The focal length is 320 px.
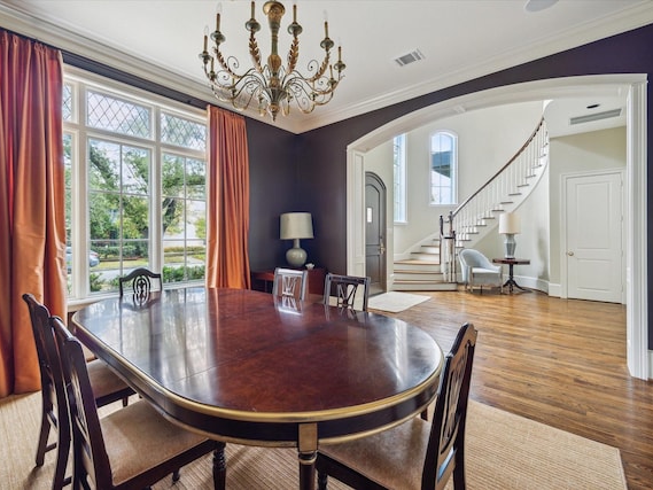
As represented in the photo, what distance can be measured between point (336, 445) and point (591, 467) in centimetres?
146

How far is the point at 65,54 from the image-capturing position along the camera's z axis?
105 inches

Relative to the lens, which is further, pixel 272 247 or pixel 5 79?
pixel 272 247

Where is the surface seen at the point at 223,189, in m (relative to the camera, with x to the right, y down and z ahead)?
(-1.23, -0.65, 3.76)

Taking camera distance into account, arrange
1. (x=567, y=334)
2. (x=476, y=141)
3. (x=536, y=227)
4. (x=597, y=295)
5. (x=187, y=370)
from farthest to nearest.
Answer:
1. (x=476, y=141)
2. (x=536, y=227)
3. (x=597, y=295)
4. (x=567, y=334)
5. (x=187, y=370)

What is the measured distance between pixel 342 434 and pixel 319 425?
0.23ft

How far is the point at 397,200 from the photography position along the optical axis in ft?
28.4

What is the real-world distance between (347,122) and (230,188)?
1878 millimetres

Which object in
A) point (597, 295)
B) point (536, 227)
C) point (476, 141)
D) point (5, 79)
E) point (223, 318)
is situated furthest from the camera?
point (476, 141)

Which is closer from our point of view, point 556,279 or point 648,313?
point 648,313

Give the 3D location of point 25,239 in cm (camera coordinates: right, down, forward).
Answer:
(-229, -4, 234)

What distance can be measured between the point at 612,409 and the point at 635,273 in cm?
112

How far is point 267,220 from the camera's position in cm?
449

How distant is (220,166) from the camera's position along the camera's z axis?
373 cm

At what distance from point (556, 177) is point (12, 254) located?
25.2 ft

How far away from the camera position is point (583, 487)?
1562 mm

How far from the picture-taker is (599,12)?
2.64m

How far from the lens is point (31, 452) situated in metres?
1.70

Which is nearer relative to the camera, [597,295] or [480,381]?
[480,381]

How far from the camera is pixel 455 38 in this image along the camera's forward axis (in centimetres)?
290

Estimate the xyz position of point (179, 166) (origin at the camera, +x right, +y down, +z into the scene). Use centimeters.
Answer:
(-171, -90, 364)

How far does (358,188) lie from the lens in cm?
460

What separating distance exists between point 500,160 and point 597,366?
6.42 metres
